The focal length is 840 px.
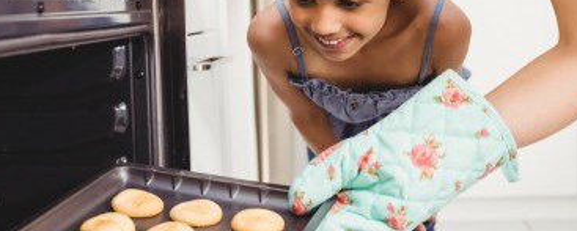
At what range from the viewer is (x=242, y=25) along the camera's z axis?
7.69 feet

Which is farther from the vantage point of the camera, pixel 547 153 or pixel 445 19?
pixel 547 153

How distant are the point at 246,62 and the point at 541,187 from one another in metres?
1.35

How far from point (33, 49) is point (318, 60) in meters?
0.90

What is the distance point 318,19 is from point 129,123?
342 mm

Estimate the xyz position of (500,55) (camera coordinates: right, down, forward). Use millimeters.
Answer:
(740, -208, 2949)

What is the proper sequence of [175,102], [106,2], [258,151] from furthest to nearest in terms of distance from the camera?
[258,151] → [175,102] → [106,2]

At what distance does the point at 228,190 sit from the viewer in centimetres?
99

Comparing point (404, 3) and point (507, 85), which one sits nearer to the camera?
point (507, 85)

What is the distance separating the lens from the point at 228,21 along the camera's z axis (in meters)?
2.34

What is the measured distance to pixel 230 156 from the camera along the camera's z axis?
1.83 meters

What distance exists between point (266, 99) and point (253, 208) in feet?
6.78

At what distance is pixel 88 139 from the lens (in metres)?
1.02

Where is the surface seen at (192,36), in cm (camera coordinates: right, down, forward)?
(-15, -13, 134)

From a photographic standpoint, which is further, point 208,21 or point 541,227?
point 541,227

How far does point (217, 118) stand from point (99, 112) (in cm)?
65

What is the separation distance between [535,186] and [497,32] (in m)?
0.58

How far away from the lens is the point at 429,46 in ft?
4.95

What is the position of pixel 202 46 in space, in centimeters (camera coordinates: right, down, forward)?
(-15, -12, 145)

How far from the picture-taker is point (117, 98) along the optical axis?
3.42ft

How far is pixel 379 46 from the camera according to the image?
1.54 m

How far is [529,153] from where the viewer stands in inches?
119

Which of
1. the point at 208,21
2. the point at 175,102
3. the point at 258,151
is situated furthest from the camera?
the point at 258,151
